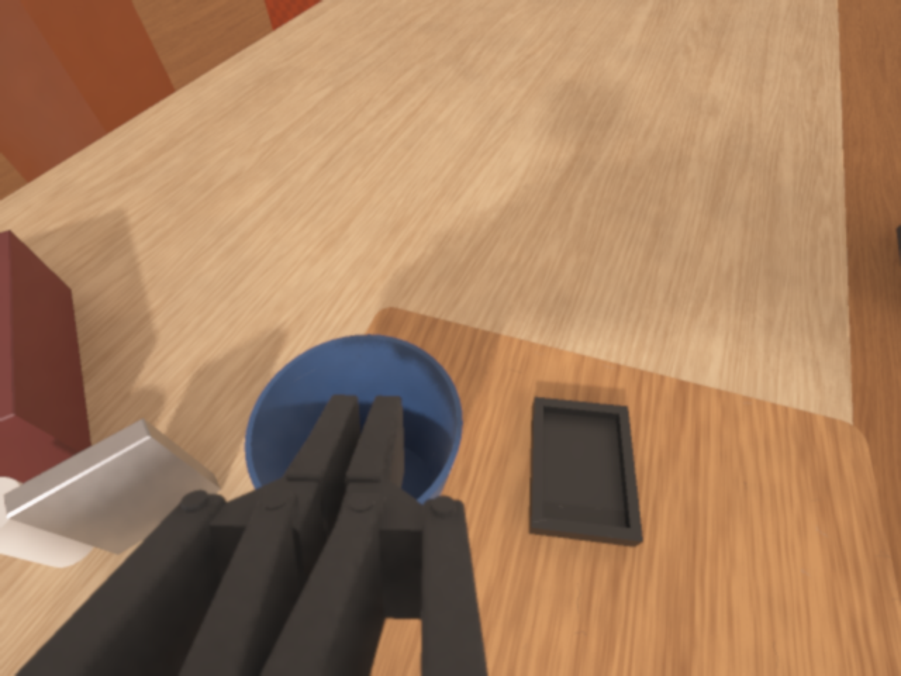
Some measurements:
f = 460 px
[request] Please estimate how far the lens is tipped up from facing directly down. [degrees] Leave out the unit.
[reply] 36
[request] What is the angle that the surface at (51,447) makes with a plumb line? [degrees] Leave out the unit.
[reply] 0
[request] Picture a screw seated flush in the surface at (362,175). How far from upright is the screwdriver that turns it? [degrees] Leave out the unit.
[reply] 0
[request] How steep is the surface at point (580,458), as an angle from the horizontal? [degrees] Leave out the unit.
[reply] 0
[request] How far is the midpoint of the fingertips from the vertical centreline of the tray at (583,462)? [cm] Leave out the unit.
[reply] 10.5
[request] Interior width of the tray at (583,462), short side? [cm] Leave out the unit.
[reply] 4.5
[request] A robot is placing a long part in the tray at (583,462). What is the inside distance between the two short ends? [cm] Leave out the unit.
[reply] 6.6
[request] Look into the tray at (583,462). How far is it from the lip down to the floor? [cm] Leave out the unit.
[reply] 0.8
